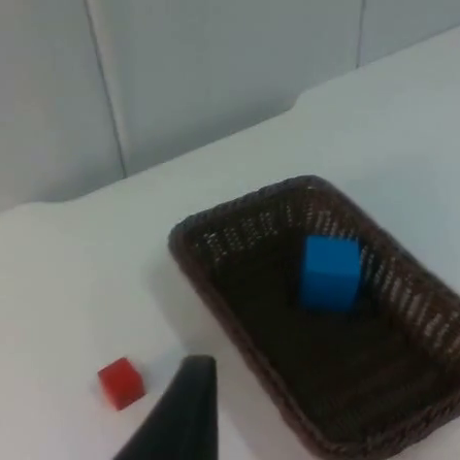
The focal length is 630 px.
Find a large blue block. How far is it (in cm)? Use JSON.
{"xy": [329, 271], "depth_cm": 58.2}
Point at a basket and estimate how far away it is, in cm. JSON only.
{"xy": [341, 326], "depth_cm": 60.3}
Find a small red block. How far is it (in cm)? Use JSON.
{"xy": [120, 383], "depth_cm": 54.5}
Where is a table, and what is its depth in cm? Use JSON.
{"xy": [2, 305], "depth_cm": 65.2}
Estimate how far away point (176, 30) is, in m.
0.741
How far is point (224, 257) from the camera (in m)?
0.662
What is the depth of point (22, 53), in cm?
65.5
